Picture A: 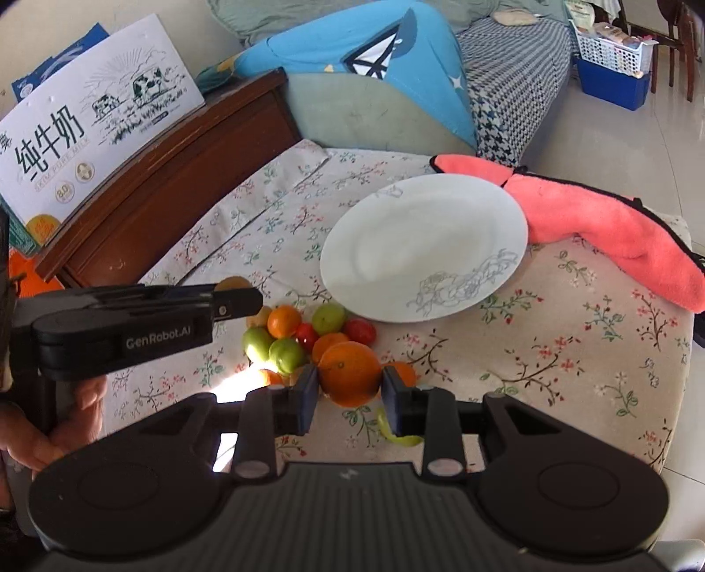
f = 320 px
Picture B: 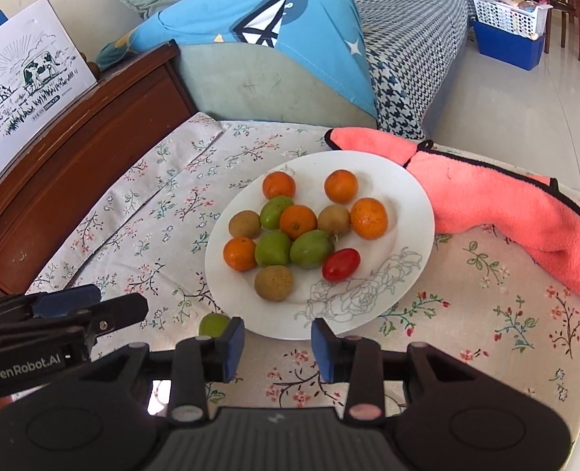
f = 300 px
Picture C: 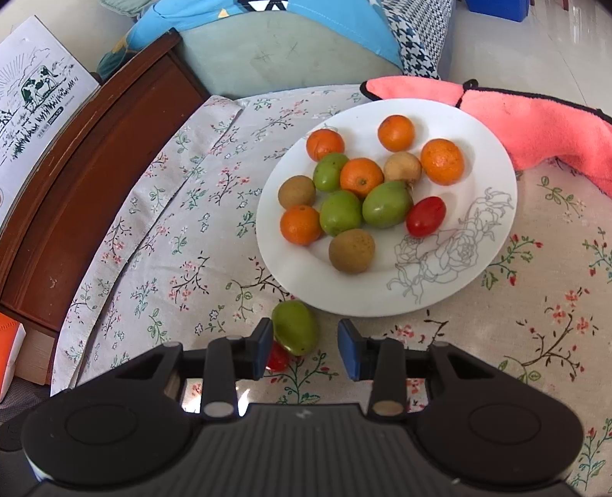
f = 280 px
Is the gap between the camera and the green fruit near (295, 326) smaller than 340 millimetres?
Yes.
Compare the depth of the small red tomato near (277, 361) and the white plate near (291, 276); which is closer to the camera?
small red tomato
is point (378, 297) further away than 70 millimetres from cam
Yes.
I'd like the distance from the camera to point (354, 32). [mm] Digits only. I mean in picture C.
258
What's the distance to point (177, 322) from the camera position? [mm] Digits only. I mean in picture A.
124
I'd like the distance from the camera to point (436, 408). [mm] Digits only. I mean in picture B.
53
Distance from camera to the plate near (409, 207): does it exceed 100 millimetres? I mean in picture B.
Yes.
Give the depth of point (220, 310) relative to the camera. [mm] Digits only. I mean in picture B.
249
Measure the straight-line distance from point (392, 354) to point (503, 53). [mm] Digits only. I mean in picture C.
1292
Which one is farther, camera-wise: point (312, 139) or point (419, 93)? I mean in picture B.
point (419, 93)
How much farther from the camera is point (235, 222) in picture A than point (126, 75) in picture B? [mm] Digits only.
106
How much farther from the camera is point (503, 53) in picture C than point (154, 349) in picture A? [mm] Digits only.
617
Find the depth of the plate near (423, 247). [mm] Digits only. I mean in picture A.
310
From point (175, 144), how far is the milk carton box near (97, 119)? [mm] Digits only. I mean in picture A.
141
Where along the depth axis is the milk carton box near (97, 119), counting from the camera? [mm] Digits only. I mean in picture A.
316
